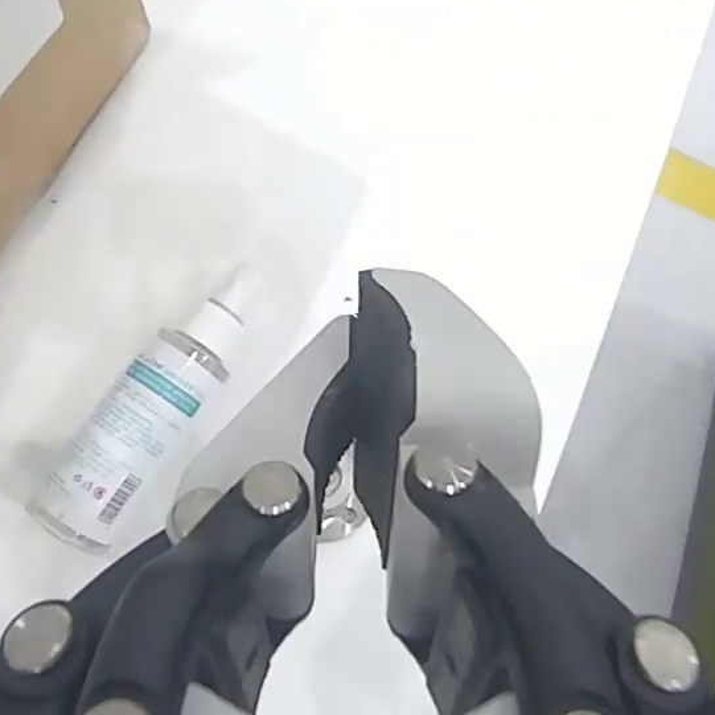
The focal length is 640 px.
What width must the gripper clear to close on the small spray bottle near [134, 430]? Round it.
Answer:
4 centimetres
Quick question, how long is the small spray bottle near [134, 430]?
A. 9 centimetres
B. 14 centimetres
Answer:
B. 14 centimetres
